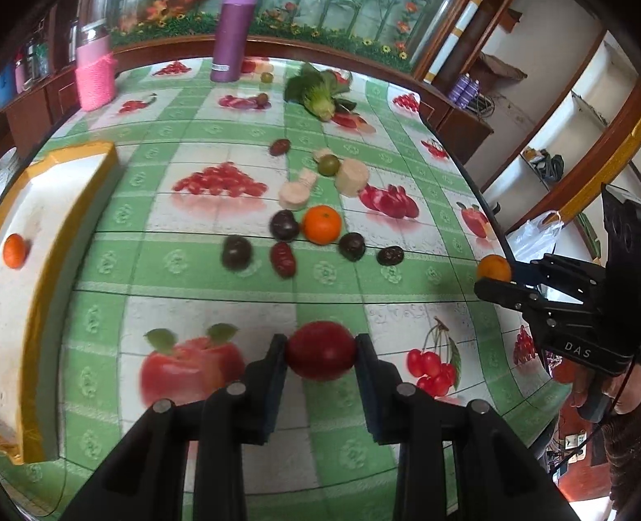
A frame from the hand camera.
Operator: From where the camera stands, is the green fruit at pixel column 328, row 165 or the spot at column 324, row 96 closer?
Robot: green fruit at pixel column 328, row 165
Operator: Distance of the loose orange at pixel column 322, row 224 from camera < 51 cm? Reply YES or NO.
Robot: YES.
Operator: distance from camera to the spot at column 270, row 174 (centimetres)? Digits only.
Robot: 26
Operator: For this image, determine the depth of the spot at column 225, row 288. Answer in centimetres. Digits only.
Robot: 18
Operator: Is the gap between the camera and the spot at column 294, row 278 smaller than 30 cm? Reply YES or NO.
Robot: YES.
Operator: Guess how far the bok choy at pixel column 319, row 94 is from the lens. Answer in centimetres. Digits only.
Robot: 34
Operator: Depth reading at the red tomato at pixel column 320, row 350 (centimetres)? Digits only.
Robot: 10
